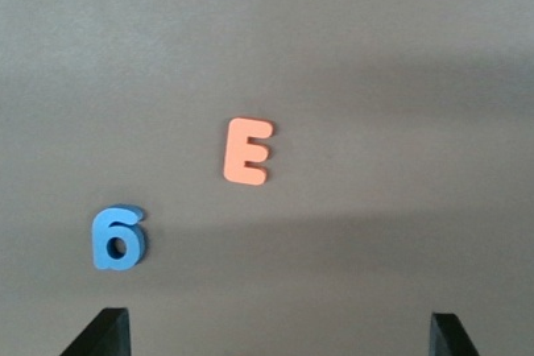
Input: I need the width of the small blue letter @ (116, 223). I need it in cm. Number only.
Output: 2.5
